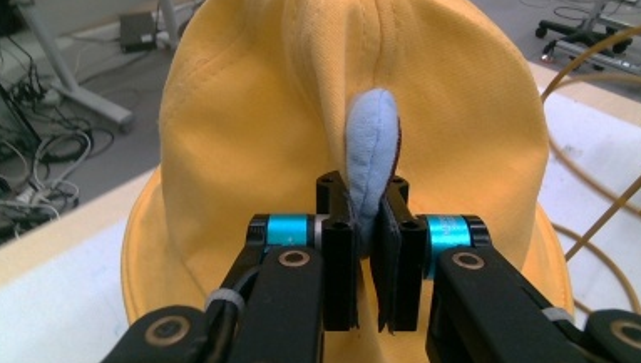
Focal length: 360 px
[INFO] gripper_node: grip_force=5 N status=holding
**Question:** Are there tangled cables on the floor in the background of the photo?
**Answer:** Yes, there are tangled cables on the floor at the left.

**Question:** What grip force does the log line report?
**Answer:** The log line reports a grip force of 5 N.

**Question:** Tell me whether pixel (285, 285) is closer to the camera than pixel (556, 57). (Y/N)
**Answer:** Y

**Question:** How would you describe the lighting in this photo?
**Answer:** Fairly bright, even indoor light

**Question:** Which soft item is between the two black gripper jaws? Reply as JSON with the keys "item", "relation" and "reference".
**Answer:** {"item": "pale blue fabric piece", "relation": "between", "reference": "black gripper jaws"}

**Question:** For pixel (419, 10) and pixel (598, 97), whose distance to the camera is larger?
**Answer:** pixel (598, 97)

**Question:** Estimate how far from the lens the yellow fabric bucket hat at (251, 126) is.
**Answer:** 16.5 centimeters

**Question:** Work out which of pixel (380, 40) and pixel (593, 27) is closer to the camera.
**Answer:** pixel (380, 40)

